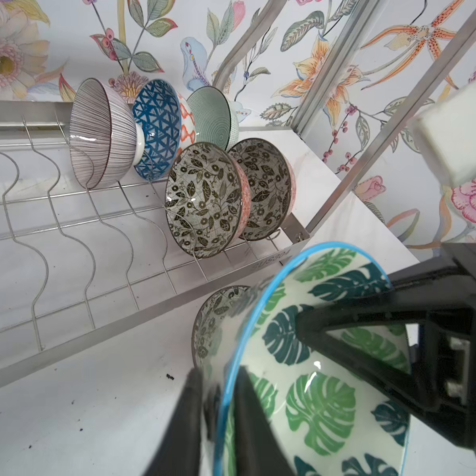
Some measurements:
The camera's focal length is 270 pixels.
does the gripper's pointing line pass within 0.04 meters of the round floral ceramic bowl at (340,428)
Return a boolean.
false
